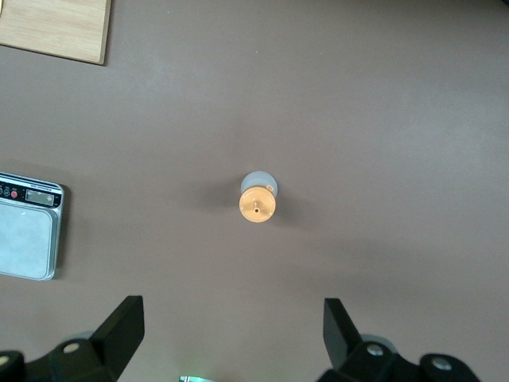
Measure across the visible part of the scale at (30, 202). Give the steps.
Real size ≈ 19.6 cm
Edges: (22, 276), (32, 178)
Apparent size = √((32 − 22)² + (276 − 178)²) = 99 px
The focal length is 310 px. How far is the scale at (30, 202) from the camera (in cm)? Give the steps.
Distance = focal length × real size ÷ apparent size = 310 × 19.6 ÷ 99 = 61.4 cm
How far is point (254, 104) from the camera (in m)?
0.579
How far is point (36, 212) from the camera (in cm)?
58.6
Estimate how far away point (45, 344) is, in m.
0.668
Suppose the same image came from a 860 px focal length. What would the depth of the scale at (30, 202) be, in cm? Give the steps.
Distance = focal length × real size ÷ apparent size = 860 × 19.6 ÷ 99 = 170.3 cm
